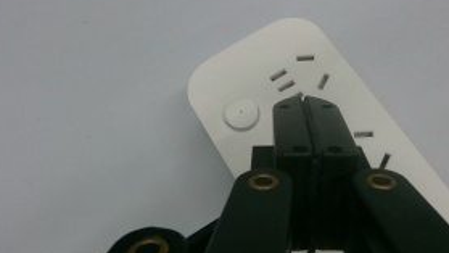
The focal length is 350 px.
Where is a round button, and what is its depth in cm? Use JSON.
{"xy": [242, 110], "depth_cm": 14.5}
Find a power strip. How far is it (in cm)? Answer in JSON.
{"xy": [284, 63], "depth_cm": 15.3}
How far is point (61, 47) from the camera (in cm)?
19.7
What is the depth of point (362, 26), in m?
0.193
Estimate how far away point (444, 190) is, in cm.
13.3
